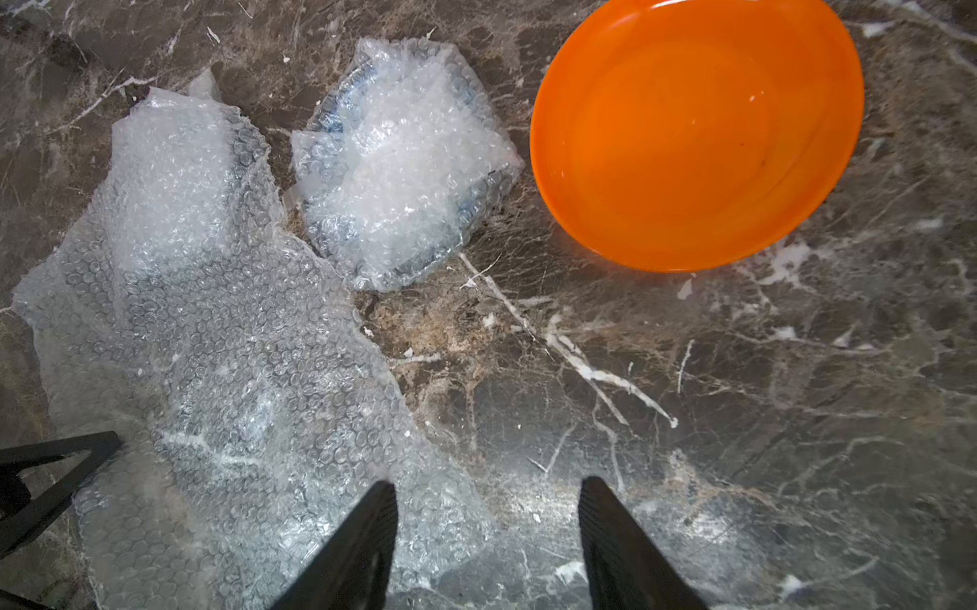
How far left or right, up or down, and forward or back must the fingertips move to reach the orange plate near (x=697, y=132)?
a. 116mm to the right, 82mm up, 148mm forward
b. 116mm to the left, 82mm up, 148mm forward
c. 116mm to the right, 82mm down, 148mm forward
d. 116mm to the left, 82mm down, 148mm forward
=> a
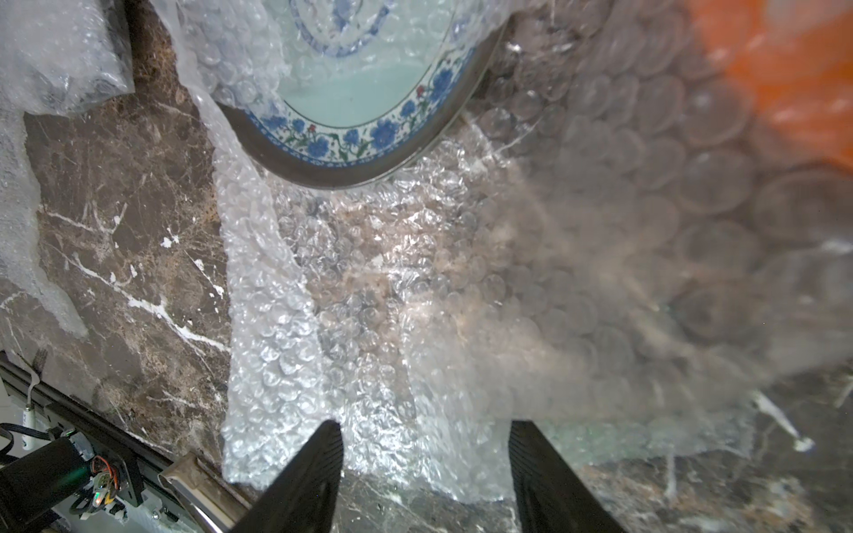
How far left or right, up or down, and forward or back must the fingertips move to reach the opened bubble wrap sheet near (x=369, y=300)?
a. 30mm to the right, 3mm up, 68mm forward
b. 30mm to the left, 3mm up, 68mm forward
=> b
